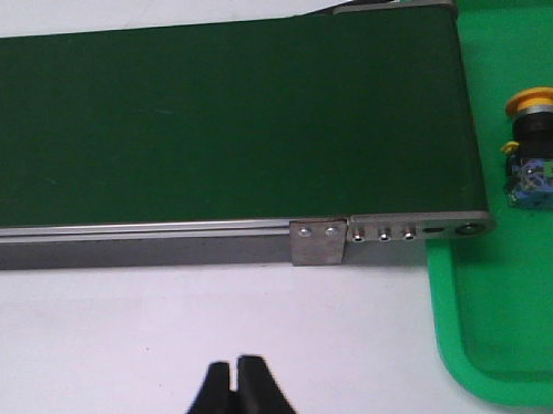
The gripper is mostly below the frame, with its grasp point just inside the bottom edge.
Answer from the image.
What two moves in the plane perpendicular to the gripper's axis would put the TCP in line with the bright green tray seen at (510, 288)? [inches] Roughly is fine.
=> Go 7 inches to the right and 3 inches down.
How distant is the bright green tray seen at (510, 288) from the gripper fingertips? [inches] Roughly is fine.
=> Estimated at 12 inches.
